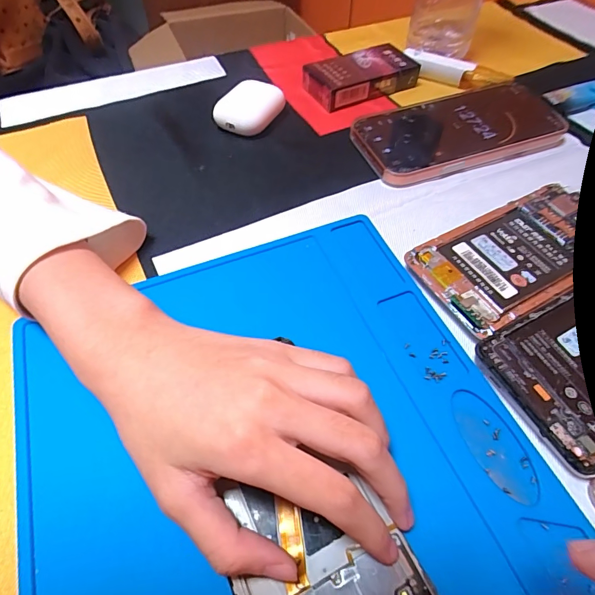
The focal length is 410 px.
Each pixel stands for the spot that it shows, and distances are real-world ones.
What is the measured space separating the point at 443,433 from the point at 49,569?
0.183 metres

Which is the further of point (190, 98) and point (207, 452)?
point (190, 98)

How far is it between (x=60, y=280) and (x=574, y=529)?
0.260m

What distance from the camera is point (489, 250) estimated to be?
257 millimetres

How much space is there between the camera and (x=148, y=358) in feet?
0.588

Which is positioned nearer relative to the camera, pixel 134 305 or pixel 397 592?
pixel 397 592

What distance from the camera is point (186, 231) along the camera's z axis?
0.905 ft

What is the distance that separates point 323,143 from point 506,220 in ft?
0.520

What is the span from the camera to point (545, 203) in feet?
0.910

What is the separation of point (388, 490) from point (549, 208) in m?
0.222

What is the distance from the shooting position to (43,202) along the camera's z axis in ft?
0.777

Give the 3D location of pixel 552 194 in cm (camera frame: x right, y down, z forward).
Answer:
(17.6, -7.1, 28.1)

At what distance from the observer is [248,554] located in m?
0.153

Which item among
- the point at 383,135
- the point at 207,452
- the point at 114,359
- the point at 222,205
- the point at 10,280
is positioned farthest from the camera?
the point at 383,135

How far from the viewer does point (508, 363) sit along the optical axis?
0.208m

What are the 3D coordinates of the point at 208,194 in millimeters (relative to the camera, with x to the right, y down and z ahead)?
(-66, -75, 299)

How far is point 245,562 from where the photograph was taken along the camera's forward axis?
6.00 inches

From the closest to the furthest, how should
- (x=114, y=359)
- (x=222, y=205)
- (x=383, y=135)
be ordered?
(x=114, y=359) < (x=222, y=205) < (x=383, y=135)

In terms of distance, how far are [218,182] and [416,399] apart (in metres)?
0.210

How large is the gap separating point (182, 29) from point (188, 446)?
3.388 feet

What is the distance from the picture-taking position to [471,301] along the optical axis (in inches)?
9.19

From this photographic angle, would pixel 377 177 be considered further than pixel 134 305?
Yes

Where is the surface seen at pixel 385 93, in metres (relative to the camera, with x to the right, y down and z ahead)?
(0.083, -0.191, 0.380)
